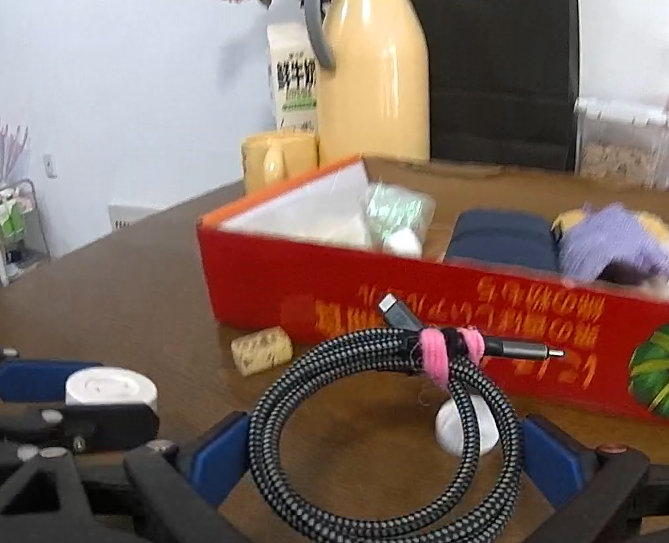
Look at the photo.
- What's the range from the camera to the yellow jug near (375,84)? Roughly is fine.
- ~534 millimeters
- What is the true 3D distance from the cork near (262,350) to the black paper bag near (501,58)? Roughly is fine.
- ~503 millimeters
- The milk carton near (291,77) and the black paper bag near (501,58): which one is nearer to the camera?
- the black paper bag
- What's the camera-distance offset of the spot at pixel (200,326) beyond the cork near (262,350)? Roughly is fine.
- ~56 millimeters
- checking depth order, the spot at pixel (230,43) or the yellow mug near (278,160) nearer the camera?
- the yellow mug near (278,160)
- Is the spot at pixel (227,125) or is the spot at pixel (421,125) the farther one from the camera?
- the spot at pixel (227,125)
